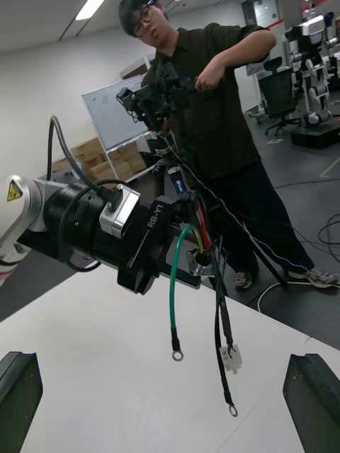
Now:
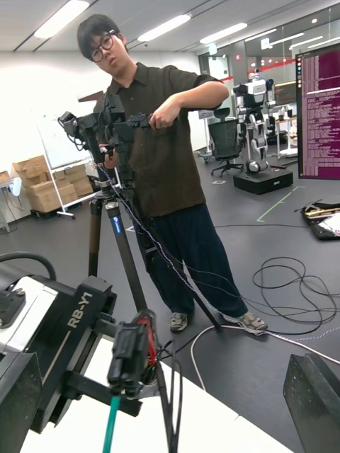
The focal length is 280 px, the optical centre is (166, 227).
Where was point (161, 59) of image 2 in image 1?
[202, 17]
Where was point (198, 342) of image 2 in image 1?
[264, 298]
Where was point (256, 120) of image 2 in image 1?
[314, 65]
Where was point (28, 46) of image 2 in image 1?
[71, 32]
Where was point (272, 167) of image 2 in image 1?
[335, 116]
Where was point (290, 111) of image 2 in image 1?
out of view
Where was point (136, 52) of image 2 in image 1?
[174, 15]
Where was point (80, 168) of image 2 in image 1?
[132, 146]
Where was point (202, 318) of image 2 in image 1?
[266, 276]
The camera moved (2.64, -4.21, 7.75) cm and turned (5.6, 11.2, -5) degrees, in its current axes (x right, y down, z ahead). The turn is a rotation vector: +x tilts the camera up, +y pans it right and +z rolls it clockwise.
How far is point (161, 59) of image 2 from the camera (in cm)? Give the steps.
In image 1: (202, 17)
Lens distortion: too large to triangulate
Depth: about 570.5 cm
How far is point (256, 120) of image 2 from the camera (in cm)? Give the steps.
In image 1: (314, 65)
Lens distortion: small
With the camera's turn undone = (314, 65) rotated by (-5.6, -11.2, 5) degrees = (255, 120)
Shift in x = 255 - 256 = -1 px, too small to triangulate
Depth: about 369.8 cm
